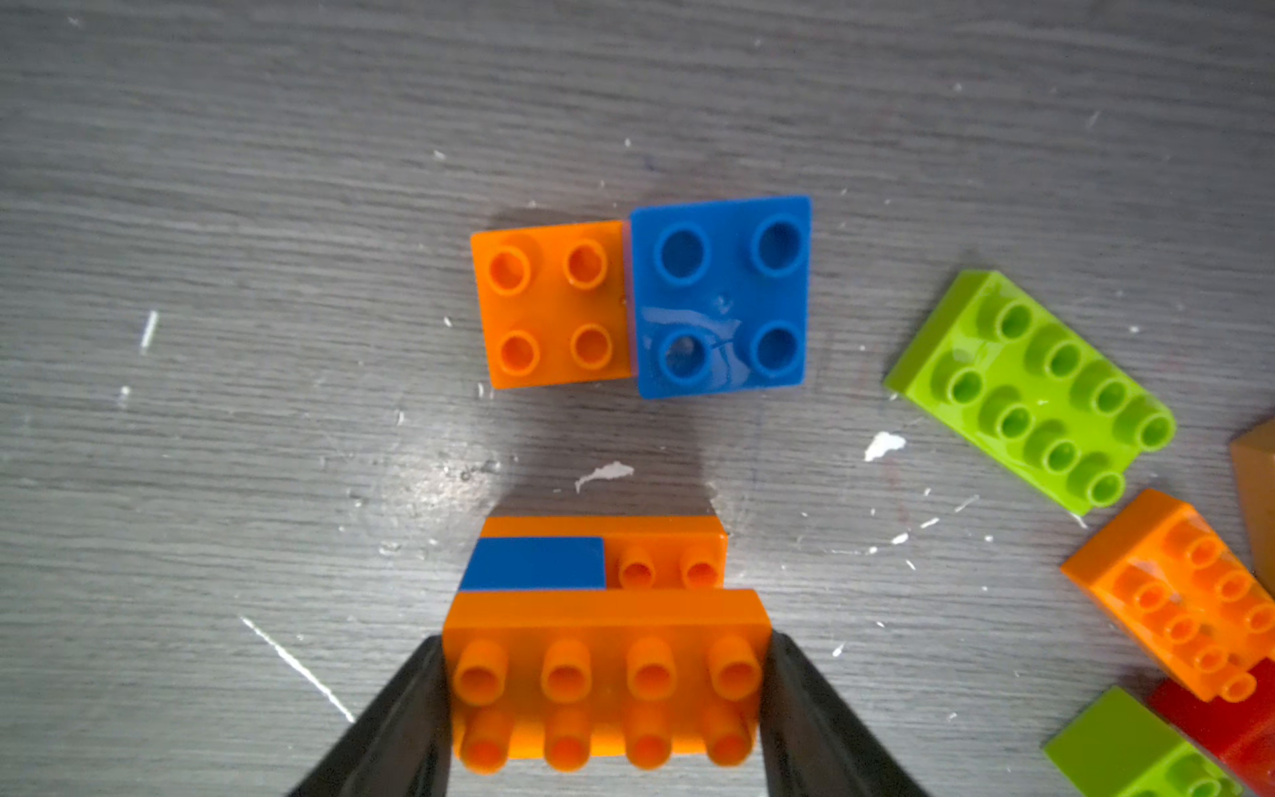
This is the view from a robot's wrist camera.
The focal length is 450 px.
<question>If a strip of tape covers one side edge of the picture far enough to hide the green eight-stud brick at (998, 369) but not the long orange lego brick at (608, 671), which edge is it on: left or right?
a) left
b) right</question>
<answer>b)</answer>
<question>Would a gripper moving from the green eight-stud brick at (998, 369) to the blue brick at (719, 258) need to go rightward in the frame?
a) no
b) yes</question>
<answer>a)</answer>
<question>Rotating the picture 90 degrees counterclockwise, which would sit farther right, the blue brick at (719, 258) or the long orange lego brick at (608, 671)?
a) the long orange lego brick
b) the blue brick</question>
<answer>a)</answer>
